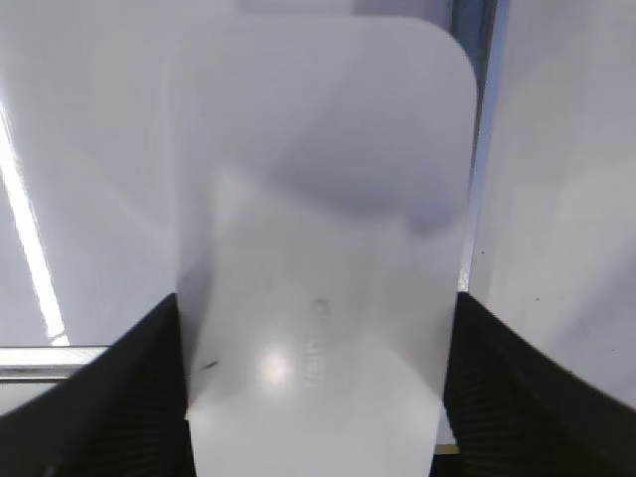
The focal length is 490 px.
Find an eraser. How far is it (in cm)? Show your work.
Location: (323, 229)
Edge pixels: (181, 245), (462, 245)
Apparent size = 462 − 181 = 281 px
Actual size ≈ 5.7 cm
Distance from the camera = focal length × actual size ÷ apparent size = 490 × 5.7 ÷ 281 = 9.9 cm
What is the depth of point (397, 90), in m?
0.090
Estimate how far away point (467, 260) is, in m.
0.208
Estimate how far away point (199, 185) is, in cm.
9.4
